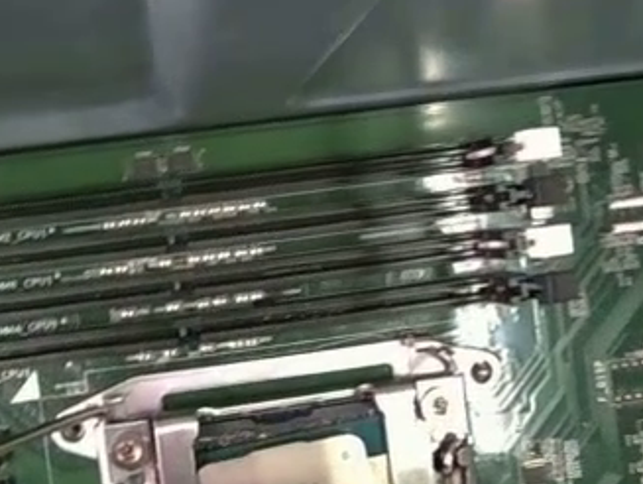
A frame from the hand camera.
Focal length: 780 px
Prompt: distance from camera to point (95, 465)? (Unit: m) Format: JSON
Response: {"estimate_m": 0.169}

Prompt: Estimate the distance between the camera and point (406, 248). (Unit: m) Format: JSON
Response: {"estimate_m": 0.181}

Prompt: How far does point (406, 132) lie from the point of view of this shot? (Unit: m) Format: JSON
Response: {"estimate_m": 0.181}

Prompt: What depth would a depth sensor at the camera report for point (14, 138)? (Unit: m) Format: JSON
Response: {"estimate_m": 0.158}

Prompt: Looking at this photo, what's the depth of point (520, 364)? (Unit: m) Format: JSON
Response: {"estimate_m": 0.189}

Prompt: In this picture, how far from the camera is point (341, 189)? (Unit: m) Format: JSON
Response: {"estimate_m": 0.178}

Prompt: Let me know the depth of point (250, 158). (Unit: m) Format: JSON
Response: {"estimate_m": 0.175}

